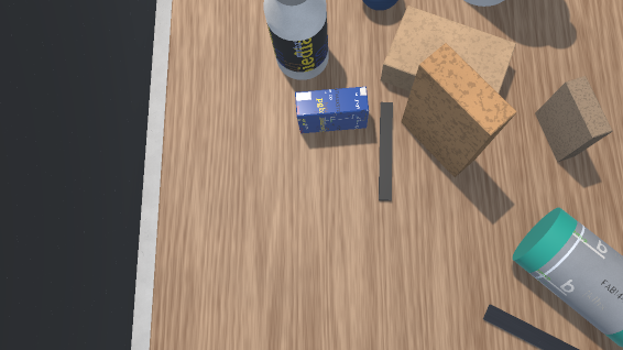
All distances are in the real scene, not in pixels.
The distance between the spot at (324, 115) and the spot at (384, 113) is 65 mm.
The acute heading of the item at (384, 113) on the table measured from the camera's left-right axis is 87°.
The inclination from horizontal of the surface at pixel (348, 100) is 0°.
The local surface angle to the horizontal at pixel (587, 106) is 0°.
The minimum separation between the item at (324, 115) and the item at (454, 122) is 31 mm.
